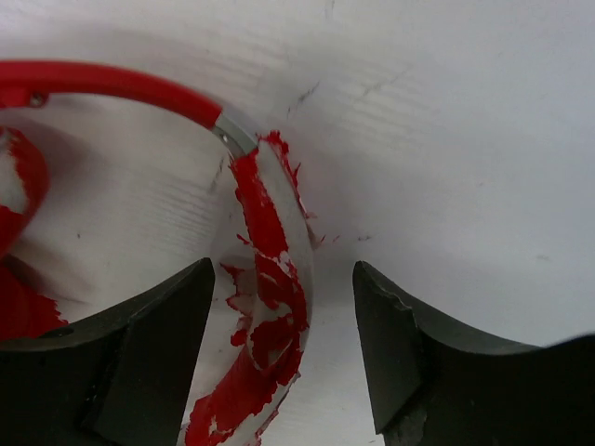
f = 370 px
the worn red-and-white headband at (271, 308) depth from viewpoint:
127 mm
distance from camera to the spot at pixel (564, 294):
156 mm
the spot at pixel (210, 376) depth from viewpoint:
174 mm
measured depth of the spot at pixel (56, 272):
156 mm
camera depth of the spot at pixel (386, 75):
127 mm
Distance (the spot at pixel (216, 294), the worn red-and-white headband at (271, 308)):
40 mm
